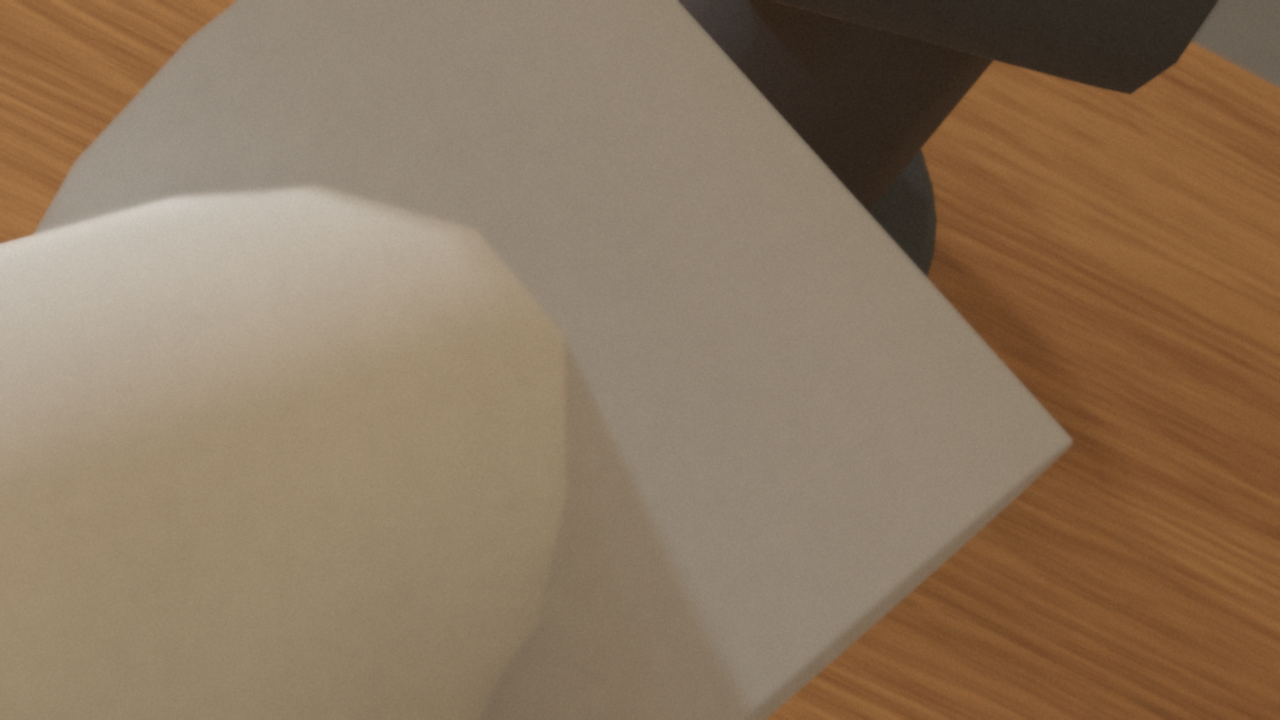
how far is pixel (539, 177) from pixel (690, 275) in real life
0.014 m.
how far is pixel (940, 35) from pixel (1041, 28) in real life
0.020 m.
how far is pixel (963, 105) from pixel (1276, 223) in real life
0.092 m.
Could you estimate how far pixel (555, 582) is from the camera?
0.204 m.
